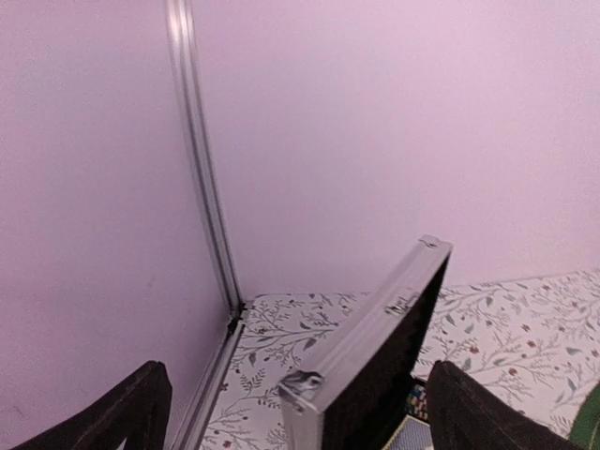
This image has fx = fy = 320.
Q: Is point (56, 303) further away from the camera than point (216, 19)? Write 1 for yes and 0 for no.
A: 0
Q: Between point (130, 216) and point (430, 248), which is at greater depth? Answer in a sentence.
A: My answer is point (130, 216).
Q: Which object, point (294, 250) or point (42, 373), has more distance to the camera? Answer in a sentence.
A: Point (294, 250) is deeper.
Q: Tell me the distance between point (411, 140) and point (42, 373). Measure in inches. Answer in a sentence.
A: I'd say 22.1 in.
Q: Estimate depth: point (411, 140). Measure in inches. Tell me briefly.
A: Close to 18.9 in.
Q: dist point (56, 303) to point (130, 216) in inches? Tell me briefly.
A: ~5.9 in
